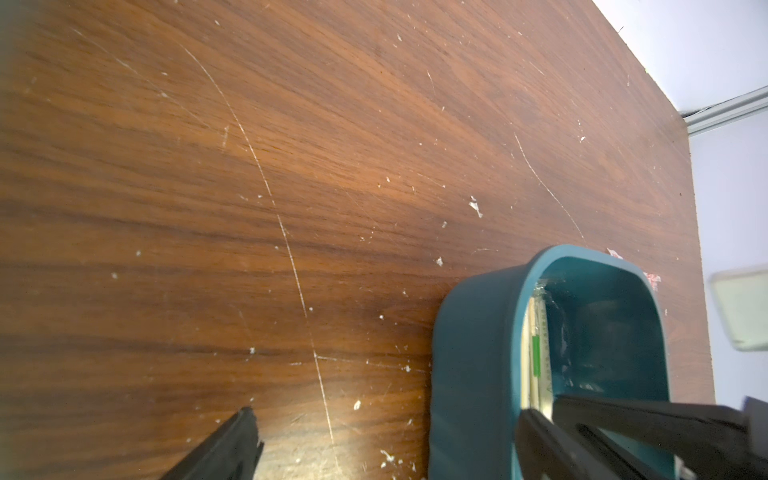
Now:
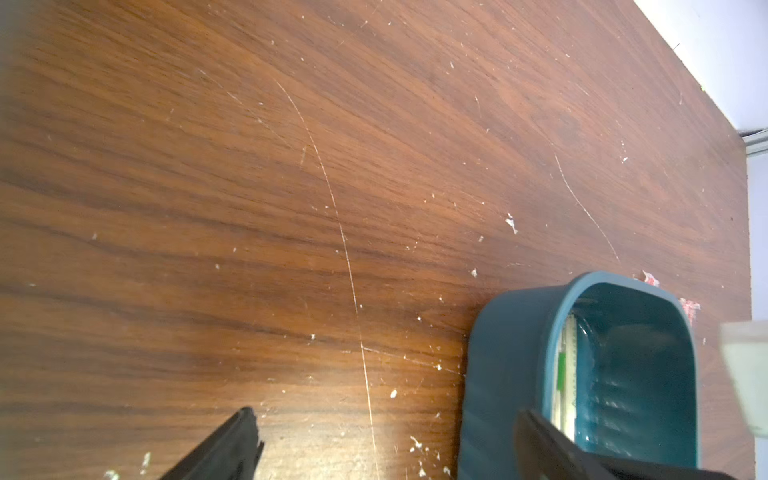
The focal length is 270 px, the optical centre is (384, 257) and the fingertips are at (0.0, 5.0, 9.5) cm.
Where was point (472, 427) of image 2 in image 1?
[439, 430]
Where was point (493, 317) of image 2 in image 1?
[454, 304]
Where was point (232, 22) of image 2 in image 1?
out of view
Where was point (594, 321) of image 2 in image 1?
[563, 301]
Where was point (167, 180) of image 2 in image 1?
[31, 169]
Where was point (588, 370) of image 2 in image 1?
[560, 353]
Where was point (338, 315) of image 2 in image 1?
[282, 321]
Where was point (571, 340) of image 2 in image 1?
[541, 323]
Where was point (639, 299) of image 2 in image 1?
[605, 273]
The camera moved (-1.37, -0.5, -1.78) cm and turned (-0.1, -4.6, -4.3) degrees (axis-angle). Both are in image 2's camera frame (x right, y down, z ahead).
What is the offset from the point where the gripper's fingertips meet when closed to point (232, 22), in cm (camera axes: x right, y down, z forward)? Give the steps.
In image 1: out of view, so can't triangulate
Depth by eye ≈ 13.2 cm
Right of the camera ≈ -7.4 cm
Down from the camera ≈ -10.8 cm
From the fingertips = (right, down, depth) − fingertips = (-7.4, -10.8, 13.2) − (0.0, 5.0, 9.5) = (-7.4, -15.8, 3.7) cm
Between the fingers? no
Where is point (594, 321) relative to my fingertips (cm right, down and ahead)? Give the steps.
In image 1: (563, 301)
Lens distortion: small
Without the rotation = (563, 301) rotated by (0.1, 4.6, 4.3) degrees = (592, 318)
Disparity in y = 318 − 321 = -3 px, too small to triangulate
Depth by eye ≈ 22.0 cm
Right of the camera ≈ 17.2 cm
Down from the camera ≈ 4.8 cm
From the fingertips = (right, down, depth) − fingertips = (17.2, 4.8, 22.0) − (0.0, 5.0, 9.5) = (17.2, -0.2, 12.5) cm
Between the fingers? no
